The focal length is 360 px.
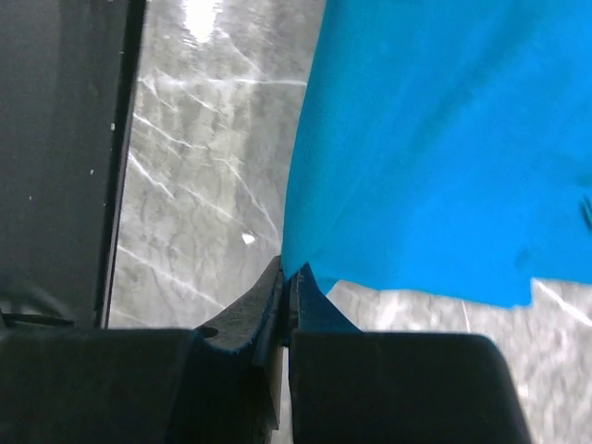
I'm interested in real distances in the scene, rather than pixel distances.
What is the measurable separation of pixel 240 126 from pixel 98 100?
73 mm

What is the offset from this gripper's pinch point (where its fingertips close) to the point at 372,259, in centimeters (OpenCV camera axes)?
(4.7, 0.5, 6.9)

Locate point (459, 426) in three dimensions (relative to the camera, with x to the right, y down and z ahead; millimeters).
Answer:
(12, 17, 29)

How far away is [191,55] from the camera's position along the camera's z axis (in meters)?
0.185

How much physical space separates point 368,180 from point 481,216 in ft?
0.243

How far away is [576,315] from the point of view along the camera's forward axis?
253mm

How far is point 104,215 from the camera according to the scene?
201 mm

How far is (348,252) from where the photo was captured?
0.216 meters

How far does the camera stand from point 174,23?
0.592 ft

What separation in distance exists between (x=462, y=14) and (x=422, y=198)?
0.095 m

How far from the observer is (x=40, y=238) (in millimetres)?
200

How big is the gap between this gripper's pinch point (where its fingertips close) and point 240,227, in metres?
0.072

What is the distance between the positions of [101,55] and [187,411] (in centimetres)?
19.8

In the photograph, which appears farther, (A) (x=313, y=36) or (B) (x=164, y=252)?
(B) (x=164, y=252)

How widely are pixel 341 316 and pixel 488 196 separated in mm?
166

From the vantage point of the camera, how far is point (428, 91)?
0.625 feet

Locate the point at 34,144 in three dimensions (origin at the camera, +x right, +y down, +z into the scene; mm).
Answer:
(-140, -39, 187)

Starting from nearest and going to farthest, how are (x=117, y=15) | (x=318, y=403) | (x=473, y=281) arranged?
(x=318, y=403) → (x=117, y=15) → (x=473, y=281)

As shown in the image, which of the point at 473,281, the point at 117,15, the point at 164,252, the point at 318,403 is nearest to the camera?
the point at 318,403

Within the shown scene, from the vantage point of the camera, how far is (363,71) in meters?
0.183

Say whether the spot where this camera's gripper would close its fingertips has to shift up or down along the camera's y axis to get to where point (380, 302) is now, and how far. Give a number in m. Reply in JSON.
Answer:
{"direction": "down", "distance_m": 0.035}

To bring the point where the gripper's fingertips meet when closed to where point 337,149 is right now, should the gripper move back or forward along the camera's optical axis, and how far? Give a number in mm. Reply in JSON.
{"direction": "forward", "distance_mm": 43}

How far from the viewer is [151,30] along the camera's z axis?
7.09 inches

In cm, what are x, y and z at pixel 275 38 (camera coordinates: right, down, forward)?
(-1.4, -9.4, 18.6)

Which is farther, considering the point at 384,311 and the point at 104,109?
the point at 384,311

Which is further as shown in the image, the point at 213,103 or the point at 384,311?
the point at 384,311

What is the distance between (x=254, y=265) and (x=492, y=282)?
0.500 feet
